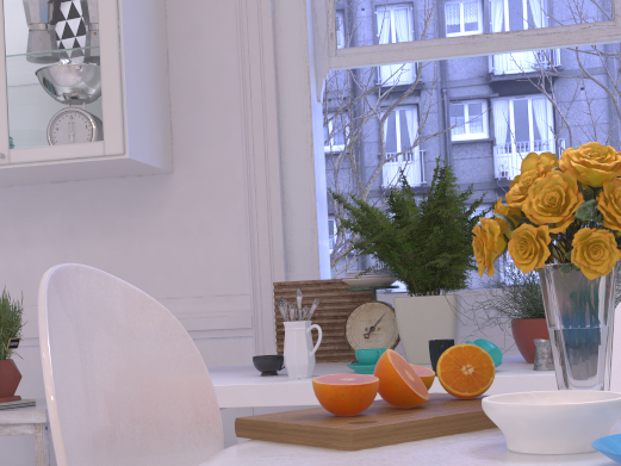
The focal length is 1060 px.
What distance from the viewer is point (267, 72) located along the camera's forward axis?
3389 mm

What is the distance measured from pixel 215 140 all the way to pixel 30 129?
596 millimetres

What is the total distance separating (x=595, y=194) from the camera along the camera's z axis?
4.18 feet

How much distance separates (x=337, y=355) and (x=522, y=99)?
155 inches

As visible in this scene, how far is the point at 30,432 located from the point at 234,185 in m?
1.01

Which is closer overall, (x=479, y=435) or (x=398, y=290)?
(x=479, y=435)

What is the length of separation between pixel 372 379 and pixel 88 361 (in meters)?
0.34

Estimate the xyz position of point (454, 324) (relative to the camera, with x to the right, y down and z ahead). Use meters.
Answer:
(0.36, 0.23, 2.65)

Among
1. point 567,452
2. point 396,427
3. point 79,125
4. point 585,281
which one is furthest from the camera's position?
point 79,125

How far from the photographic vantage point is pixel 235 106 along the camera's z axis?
340cm

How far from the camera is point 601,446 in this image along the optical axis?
933 millimetres

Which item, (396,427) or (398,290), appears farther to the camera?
(398,290)

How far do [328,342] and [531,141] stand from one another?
152 inches

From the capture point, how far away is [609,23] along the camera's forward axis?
3314mm

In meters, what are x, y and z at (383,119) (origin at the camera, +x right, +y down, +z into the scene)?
(0.34, -0.54, 5.05)

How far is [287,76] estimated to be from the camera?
11.2ft

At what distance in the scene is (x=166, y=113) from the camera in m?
3.41

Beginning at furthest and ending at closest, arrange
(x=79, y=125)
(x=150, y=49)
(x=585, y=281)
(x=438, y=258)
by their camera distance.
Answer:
(x=150, y=49) > (x=79, y=125) > (x=438, y=258) > (x=585, y=281)

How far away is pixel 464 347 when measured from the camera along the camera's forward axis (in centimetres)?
140

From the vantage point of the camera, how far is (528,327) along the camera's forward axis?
8.12ft

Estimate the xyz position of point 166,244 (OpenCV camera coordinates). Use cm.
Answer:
(-47, 4, 343)

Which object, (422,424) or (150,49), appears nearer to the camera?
(422,424)

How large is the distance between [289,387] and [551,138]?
14.9 feet
